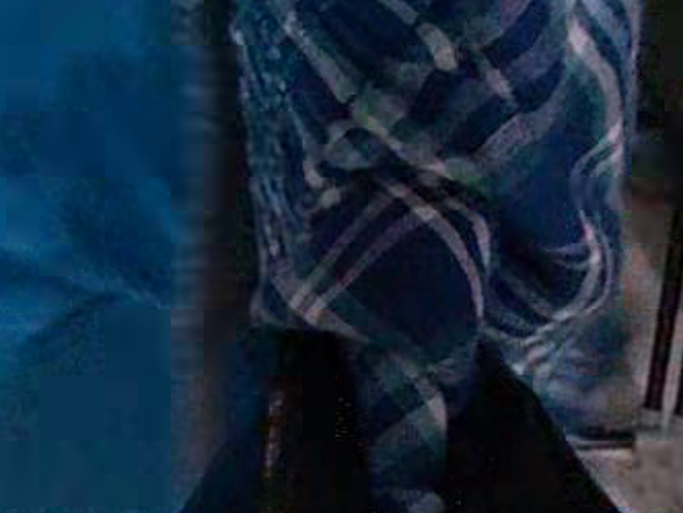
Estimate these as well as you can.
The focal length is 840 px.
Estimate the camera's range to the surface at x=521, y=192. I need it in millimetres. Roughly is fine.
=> 80
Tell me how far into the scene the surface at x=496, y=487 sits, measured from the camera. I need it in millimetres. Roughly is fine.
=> 66
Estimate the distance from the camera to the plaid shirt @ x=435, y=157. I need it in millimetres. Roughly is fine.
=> 76
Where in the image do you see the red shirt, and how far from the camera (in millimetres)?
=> not visible
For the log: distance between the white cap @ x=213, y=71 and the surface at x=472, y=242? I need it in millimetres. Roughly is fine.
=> no white cap in this image
